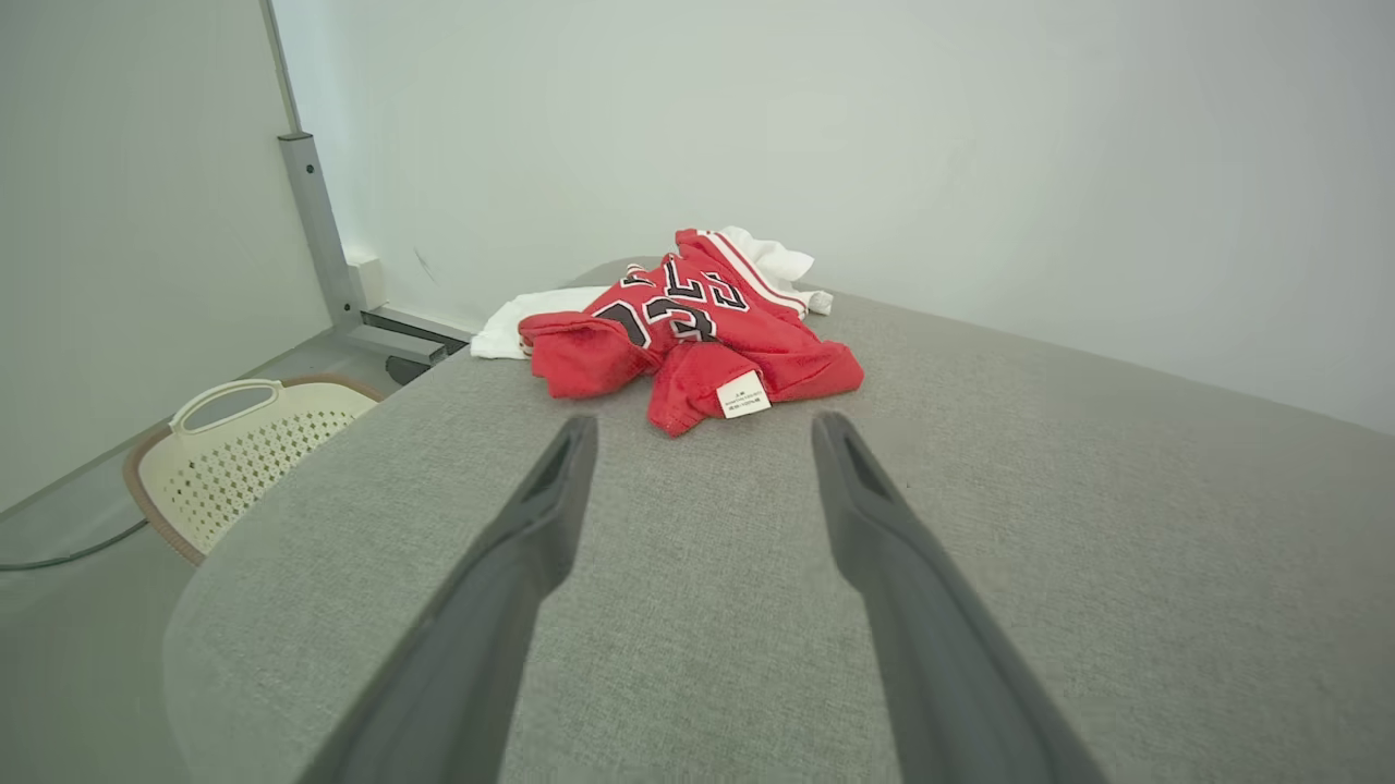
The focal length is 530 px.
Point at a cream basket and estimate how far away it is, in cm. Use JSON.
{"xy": [241, 457], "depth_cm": 61.3}
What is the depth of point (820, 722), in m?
0.201
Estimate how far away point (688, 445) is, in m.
0.301
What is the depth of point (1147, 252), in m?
0.566
